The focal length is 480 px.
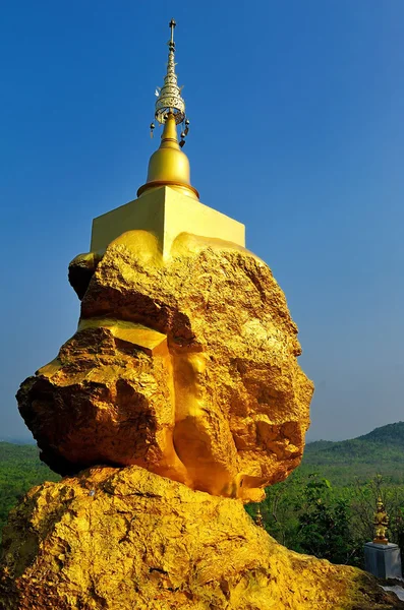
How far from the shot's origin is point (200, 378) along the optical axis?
5012mm

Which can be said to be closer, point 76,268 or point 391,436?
point 76,268

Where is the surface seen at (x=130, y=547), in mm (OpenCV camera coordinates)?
(-606, 2065, 4102)

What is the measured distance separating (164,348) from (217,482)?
1.57 metres

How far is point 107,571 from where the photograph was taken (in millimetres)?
3889

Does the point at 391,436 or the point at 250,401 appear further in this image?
the point at 391,436

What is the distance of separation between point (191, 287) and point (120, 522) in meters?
2.40

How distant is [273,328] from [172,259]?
156 cm

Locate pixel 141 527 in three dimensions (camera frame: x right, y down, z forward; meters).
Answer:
(-0.53, 1.96, 4.25)

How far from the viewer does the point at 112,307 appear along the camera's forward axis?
5145mm

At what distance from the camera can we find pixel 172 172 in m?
6.82

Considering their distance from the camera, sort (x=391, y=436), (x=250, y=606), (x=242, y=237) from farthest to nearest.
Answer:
(x=391, y=436), (x=242, y=237), (x=250, y=606)

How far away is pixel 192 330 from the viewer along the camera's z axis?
16.5ft

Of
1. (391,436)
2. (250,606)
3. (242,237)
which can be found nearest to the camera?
(250,606)

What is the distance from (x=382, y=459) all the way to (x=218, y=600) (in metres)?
66.1

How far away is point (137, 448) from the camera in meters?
4.67

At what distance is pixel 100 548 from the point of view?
13.2 feet

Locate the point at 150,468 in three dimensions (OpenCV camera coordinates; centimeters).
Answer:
(-51, 161, 477)

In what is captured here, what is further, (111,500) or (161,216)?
(161,216)

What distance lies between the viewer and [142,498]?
4449 mm

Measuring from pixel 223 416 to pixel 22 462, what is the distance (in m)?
50.2

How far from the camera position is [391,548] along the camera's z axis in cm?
941

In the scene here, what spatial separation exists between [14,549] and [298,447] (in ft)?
11.1
